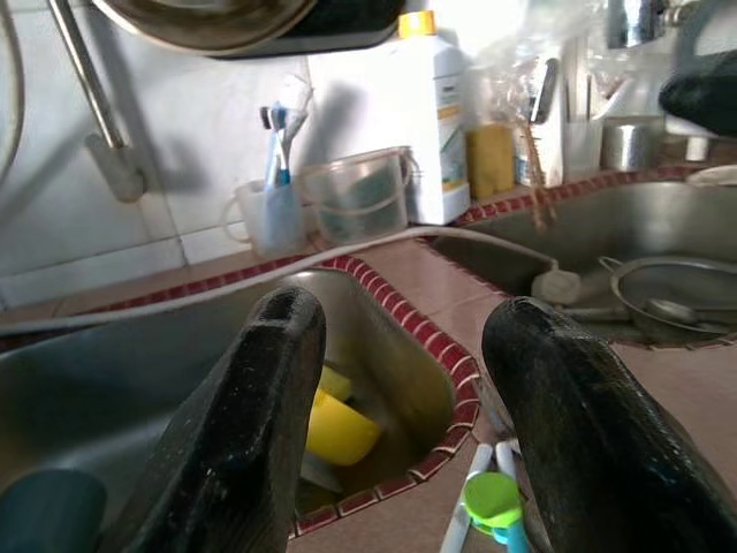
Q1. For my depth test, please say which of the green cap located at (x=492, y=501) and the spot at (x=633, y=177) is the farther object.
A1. the spot at (x=633, y=177)

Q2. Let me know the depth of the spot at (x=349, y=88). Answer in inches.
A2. 22.0 inches

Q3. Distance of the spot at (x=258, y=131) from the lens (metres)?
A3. 0.536 metres

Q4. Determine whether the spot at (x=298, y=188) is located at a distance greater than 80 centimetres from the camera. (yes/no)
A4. no

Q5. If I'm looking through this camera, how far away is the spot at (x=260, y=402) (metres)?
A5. 0.062 metres

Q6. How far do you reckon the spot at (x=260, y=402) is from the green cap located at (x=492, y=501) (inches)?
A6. 6.7 inches

